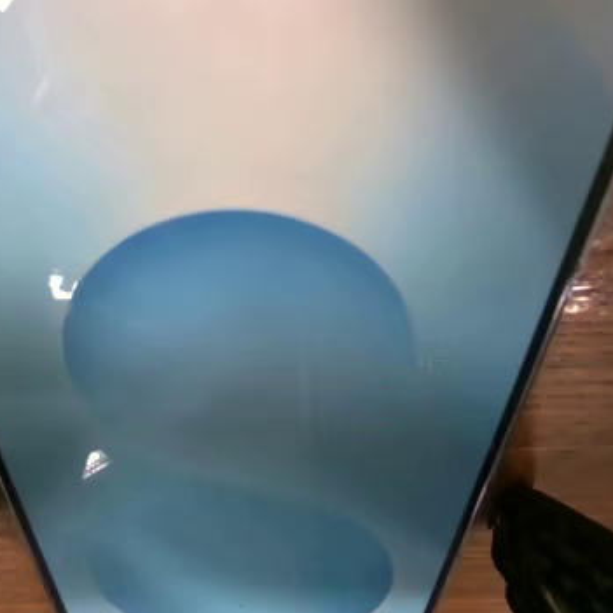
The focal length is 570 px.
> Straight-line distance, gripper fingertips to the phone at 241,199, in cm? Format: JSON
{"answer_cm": 5.7}
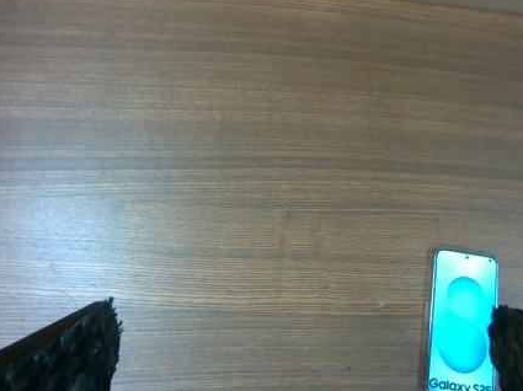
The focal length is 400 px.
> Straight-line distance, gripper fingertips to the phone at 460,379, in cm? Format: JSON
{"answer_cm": 37.5}
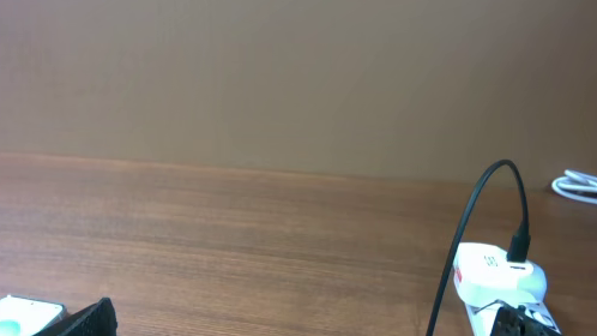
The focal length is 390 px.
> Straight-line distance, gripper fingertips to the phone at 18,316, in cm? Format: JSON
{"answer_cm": 36.9}
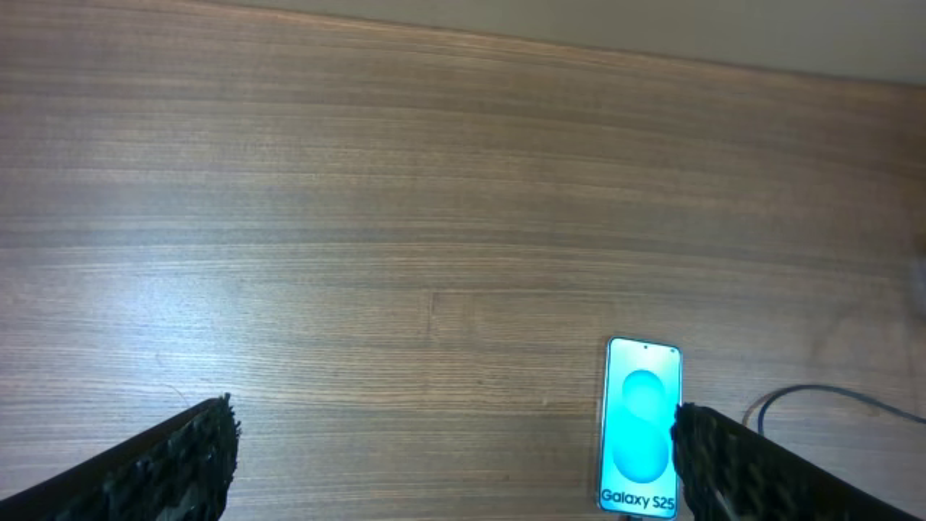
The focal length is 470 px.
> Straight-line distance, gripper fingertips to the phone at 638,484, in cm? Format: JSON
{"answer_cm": 37.5}
